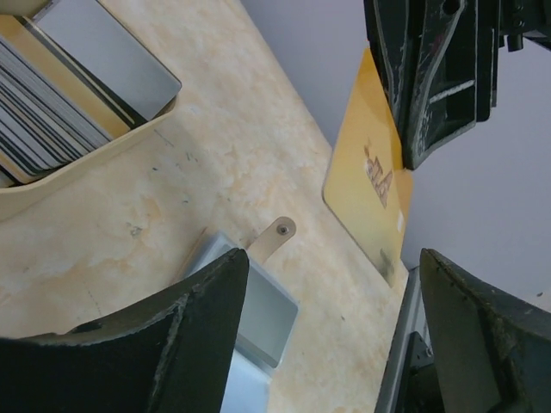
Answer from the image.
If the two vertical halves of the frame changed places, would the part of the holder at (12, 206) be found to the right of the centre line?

Yes.

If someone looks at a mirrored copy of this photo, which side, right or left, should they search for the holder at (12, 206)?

Right.

